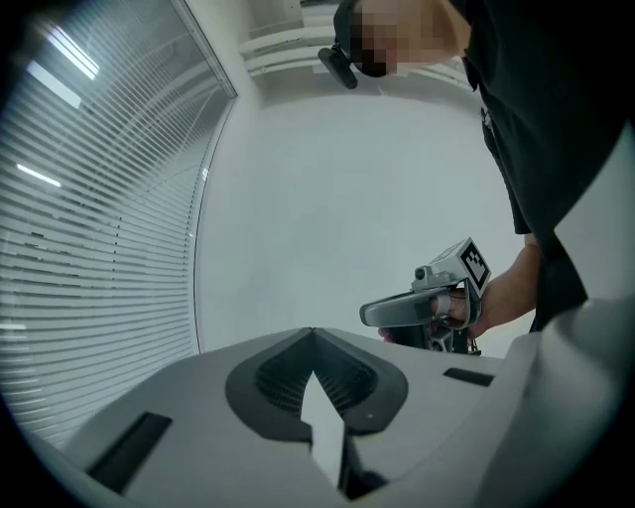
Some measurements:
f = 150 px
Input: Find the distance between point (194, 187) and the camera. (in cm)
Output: 52.4 centimeters.
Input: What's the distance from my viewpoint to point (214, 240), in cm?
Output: 63.8 centimeters.
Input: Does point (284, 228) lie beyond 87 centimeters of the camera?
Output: No.
